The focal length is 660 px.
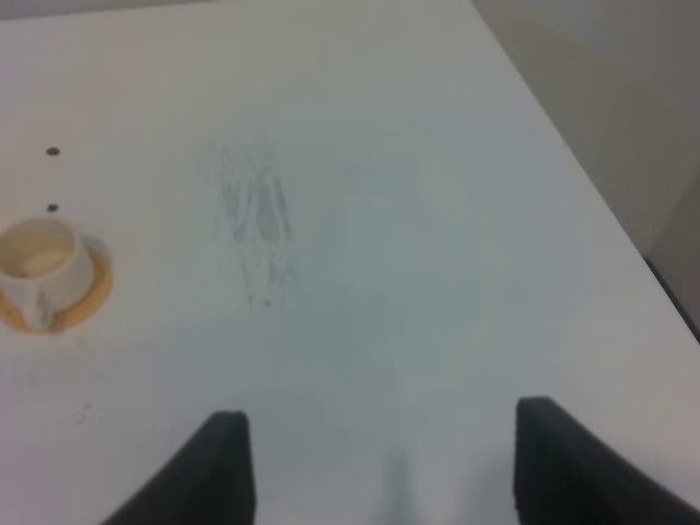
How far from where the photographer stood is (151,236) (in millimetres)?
457

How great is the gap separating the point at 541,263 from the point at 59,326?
0.312 m

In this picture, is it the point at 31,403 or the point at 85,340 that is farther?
the point at 85,340

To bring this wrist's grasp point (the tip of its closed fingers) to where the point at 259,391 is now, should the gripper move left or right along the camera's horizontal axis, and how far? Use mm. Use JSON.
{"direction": "left", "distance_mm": 55}

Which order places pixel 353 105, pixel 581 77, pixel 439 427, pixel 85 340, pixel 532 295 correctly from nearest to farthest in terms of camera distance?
pixel 439 427, pixel 85 340, pixel 532 295, pixel 353 105, pixel 581 77

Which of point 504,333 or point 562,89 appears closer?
point 504,333

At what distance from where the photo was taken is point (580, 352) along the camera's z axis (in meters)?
0.404

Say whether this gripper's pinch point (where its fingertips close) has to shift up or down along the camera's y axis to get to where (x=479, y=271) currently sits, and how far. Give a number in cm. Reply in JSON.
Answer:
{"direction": "up", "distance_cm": 2.7}

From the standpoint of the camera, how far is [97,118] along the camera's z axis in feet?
1.769

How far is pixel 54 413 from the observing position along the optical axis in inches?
14.36

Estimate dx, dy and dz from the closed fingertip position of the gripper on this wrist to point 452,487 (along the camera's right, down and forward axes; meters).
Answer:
(0.050, 0.084, 0.227)

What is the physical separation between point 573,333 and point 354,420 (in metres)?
0.151

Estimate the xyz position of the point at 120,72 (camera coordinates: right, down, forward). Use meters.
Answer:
(-0.198, -0.169, 0.580)

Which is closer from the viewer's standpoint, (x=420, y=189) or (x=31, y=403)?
(x=31, y=403)

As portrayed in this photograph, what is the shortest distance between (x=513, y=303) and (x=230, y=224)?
0.202m

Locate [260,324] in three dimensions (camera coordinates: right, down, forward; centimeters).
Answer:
(-5.4, 3.6, 41.0)

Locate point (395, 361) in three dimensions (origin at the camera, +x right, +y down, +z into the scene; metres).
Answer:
(0.029, 0.057, 0.396)

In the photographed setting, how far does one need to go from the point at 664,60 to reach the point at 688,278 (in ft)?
1.112

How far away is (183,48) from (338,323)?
33.8 centimetres

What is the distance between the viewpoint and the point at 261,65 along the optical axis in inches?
23.40

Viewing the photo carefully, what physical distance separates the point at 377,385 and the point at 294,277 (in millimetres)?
97

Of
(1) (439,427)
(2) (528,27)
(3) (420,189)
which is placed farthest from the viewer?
(2) (528,27)

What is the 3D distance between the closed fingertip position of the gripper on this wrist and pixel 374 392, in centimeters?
26.6

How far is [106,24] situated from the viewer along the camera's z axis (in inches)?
24.77

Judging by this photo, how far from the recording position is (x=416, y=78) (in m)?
0.588

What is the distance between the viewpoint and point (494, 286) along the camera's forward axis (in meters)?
0.436

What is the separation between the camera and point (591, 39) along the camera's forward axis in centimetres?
76.1
